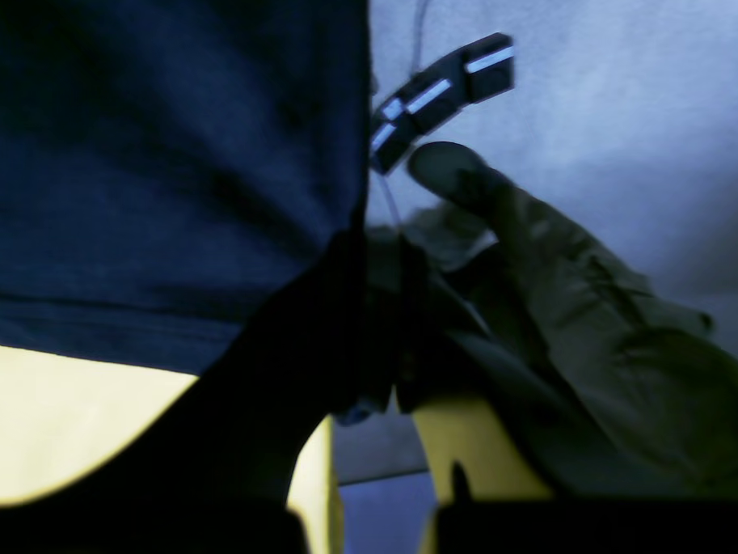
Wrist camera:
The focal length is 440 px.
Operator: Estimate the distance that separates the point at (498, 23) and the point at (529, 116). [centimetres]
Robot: 20.1 cm
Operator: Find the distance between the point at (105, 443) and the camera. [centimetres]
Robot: 29.7 cm
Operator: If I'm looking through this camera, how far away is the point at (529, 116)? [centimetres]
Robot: 96.3 cm
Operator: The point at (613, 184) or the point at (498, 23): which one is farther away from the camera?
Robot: The point at (613, 184)
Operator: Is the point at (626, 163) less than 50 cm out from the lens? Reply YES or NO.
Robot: NO
